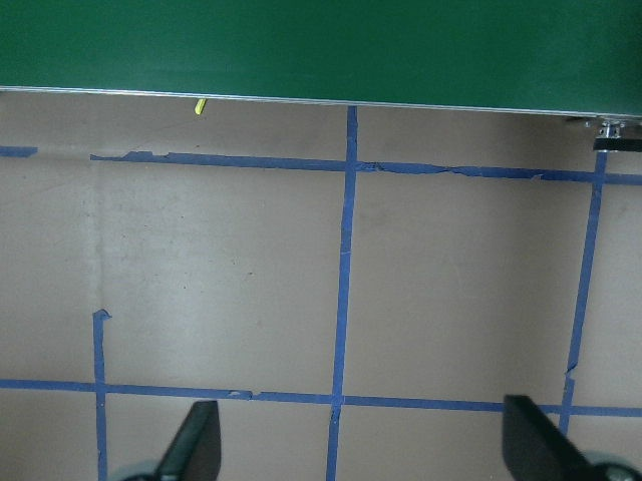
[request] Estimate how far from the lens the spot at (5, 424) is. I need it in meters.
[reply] 0.493m
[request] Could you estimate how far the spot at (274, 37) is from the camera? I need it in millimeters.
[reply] 364mm
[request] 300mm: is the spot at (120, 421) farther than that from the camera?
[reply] yes
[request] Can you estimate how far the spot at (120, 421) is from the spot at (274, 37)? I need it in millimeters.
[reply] 415mm
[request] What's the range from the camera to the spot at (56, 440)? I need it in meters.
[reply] 0.496m
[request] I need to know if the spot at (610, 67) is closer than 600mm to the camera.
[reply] yes
